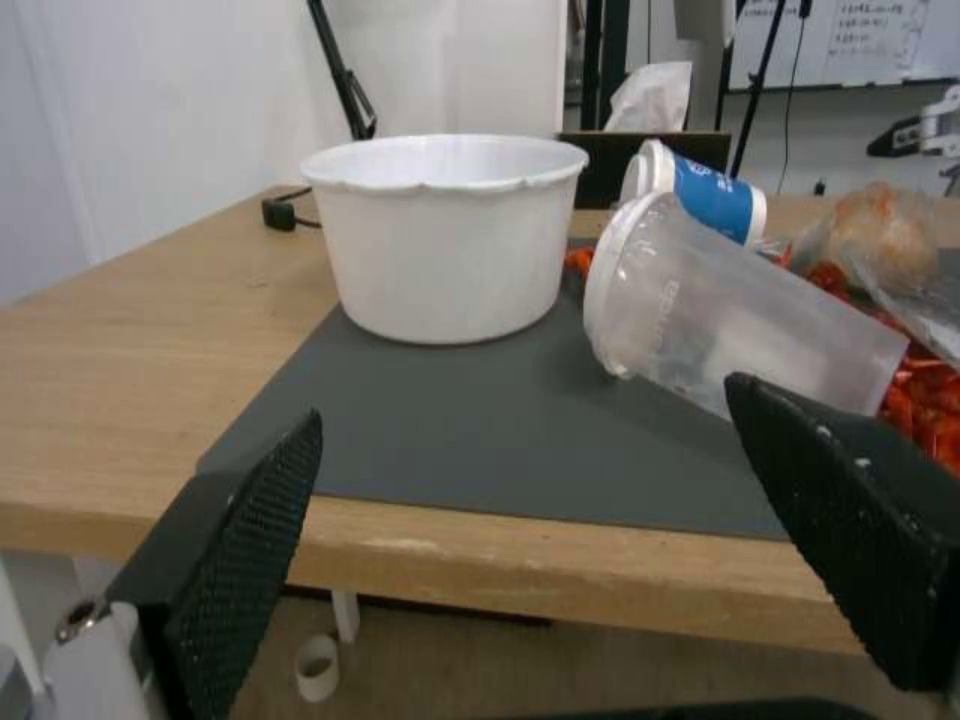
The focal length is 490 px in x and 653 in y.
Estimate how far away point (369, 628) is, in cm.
117.4
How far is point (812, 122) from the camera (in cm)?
239.4
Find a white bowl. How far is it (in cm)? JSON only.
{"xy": [445, 226], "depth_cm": 30.8}
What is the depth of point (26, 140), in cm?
83.3
